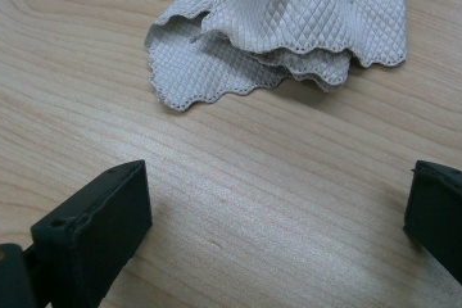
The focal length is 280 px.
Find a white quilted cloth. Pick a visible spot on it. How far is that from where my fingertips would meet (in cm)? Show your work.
Where the fingertips would meet: at (275, 170), depth ≈ 11.2 cm
White quilted cloth: at (304, 46), depth ≈ 10.3 cm
Ahead = object depth - fingertip depth = 10.3 - 11.2 = -0.9 cm
Right of the fingertips ≈ 1.0 cm
Down from the fingertips ≈ -4.6 cm
Straight-line distance = sqrt(ahead^2 + right^2 + down^2) = sqrt((-0.9)^2 + 1.0^2 + (-4.6)^2) = 4.8 cm
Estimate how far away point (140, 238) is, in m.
0.082
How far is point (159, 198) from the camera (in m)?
0.101
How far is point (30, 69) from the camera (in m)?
0.130
